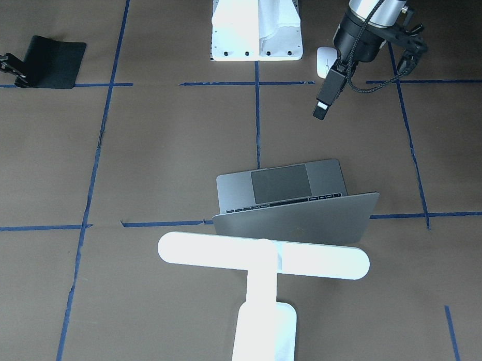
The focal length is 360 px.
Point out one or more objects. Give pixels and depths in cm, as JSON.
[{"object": "grey open laptop", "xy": [312, 205], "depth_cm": 64.1}, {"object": "white desk lamp", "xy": [266, 331], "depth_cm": 41.7}]
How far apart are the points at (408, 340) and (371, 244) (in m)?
0.21
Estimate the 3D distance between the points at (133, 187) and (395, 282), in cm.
64.4
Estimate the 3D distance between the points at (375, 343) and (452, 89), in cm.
72.1
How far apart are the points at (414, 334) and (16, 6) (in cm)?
140.5
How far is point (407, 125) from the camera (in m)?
0.96
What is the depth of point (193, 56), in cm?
102.3
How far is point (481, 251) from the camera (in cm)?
82.9
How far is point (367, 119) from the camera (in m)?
0.97
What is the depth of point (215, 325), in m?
0.74
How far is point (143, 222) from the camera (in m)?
0.82
